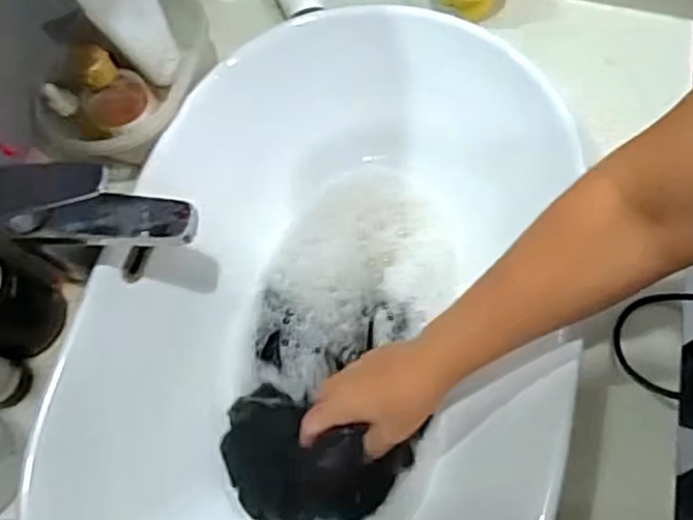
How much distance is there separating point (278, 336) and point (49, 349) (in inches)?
7.55

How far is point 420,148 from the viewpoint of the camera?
0.674 meters

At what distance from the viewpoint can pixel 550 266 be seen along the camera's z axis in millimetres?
408

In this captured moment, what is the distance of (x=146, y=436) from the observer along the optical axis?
0.590 metres

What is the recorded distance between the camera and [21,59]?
1.941 ft

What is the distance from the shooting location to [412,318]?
627 millimetres

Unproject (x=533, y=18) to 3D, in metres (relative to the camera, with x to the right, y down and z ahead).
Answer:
(0.208, -0.266, 0.661)

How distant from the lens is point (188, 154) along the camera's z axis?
642 millimetres

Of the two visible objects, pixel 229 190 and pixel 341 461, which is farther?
pixel 229 190

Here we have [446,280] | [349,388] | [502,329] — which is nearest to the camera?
[502,329]

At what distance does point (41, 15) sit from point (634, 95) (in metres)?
0.573

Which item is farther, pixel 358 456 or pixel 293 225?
pixel 293 225

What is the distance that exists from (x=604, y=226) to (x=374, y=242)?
31.4cm

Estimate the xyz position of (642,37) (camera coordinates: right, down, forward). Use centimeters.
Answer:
(31.9, -23.8, 63.4)

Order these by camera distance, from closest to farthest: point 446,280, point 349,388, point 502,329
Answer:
point 502,329 → point 349,388 → point 446,280

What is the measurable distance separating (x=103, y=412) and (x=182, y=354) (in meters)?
0.077

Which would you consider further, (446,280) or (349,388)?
(446,280)

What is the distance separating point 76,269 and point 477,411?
365mm

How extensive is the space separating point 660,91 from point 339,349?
0.412 metres

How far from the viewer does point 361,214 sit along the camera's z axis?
2.234ft

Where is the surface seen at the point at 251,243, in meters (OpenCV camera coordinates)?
(-0.091, -0.021, 0.670)

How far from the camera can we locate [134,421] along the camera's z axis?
593 millimetres

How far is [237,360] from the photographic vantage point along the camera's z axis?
0.642 metres
